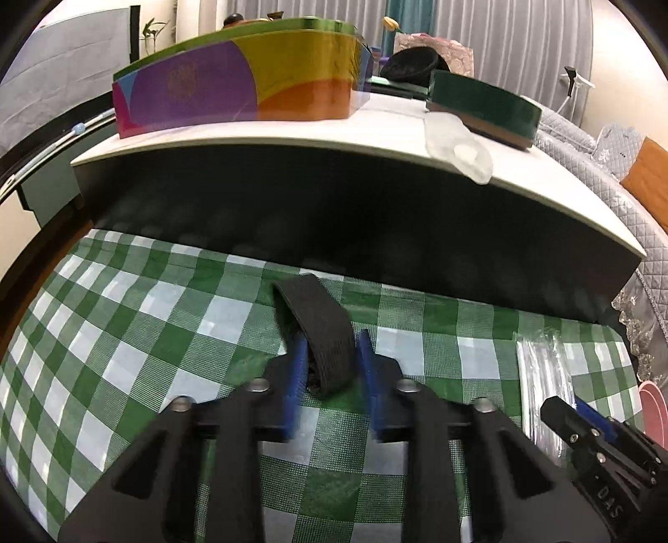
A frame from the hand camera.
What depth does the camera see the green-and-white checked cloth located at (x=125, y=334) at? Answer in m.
Somewhere near 0.14 meters.
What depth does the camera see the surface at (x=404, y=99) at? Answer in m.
Somewhere near 0.35 meters.
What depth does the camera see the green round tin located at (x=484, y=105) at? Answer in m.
Somewhere near 0.18 meters.
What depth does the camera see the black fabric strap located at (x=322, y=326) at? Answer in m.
Somewhere near 0.12 meters.
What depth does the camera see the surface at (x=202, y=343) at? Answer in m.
Somewhere near 0.14 meters.
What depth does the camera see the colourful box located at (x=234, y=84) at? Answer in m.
Somewhere near 0.13 meters.
